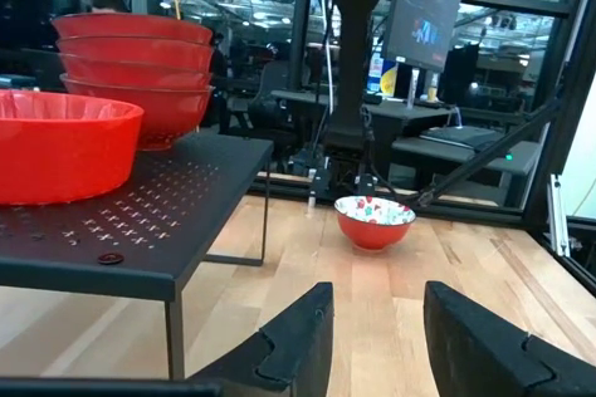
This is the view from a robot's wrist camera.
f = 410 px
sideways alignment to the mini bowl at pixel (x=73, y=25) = 20.9cm left
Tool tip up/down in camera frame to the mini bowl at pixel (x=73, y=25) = up
